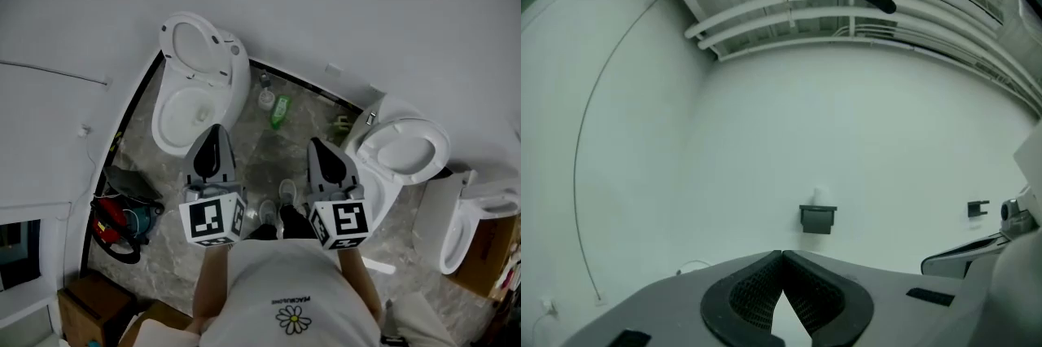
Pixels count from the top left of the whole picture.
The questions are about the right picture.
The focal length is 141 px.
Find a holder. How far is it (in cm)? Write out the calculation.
Position in the image: (819, 217)
Edges: (800, 218), (833, 221)
Apparent size = √((833 − 800)² + (221 − 218)²) = 33 px
True size ≈ 15.4 cm
Distance from the camera = focal length × true size ÷ apparent size = 141 × 15.4 ÷ 33 = 65.8 cm
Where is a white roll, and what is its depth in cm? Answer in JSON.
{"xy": [820, 195], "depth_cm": 68.0}
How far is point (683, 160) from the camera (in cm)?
100.0
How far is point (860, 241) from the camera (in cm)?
63.9
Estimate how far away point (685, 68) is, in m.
0.903
